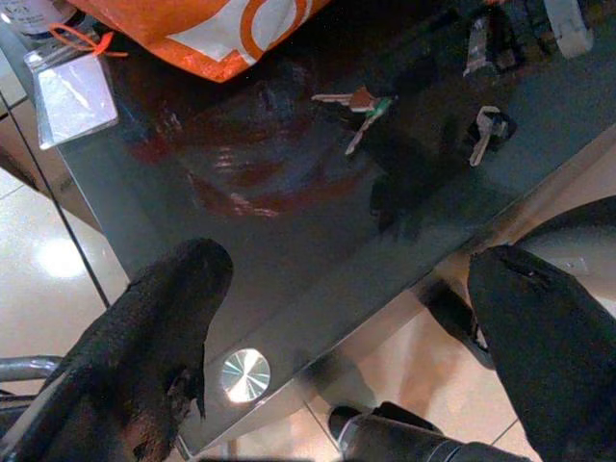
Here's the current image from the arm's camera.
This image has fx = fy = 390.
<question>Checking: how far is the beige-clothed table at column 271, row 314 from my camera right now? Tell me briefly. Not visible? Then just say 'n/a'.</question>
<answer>n/a</answer>
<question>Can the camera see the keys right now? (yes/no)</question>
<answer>Yes</answer>
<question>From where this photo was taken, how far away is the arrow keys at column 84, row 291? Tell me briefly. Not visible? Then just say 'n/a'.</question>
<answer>n/a</answer>
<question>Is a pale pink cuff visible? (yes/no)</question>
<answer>No</answer>
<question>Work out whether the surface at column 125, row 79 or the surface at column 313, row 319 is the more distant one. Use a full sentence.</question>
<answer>Seen from the camera, of the surface at column 125, row 79 and the surface at column 313, row 319 the further one is the surface at column 125, row 79.</answer>
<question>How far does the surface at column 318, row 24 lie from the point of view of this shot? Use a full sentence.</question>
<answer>The surface at column 318, row 24 sits 33.2 centimeters from the camera.</answer>
